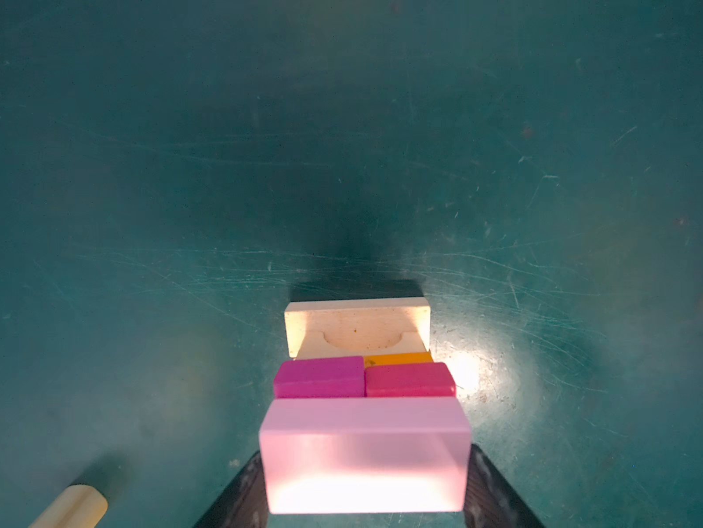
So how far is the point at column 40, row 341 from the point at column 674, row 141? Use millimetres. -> ~350mm
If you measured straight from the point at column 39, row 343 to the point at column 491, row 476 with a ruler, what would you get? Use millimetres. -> About 240mm.
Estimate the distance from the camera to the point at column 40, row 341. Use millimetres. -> Around 175mm.
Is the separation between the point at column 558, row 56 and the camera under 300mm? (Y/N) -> Y
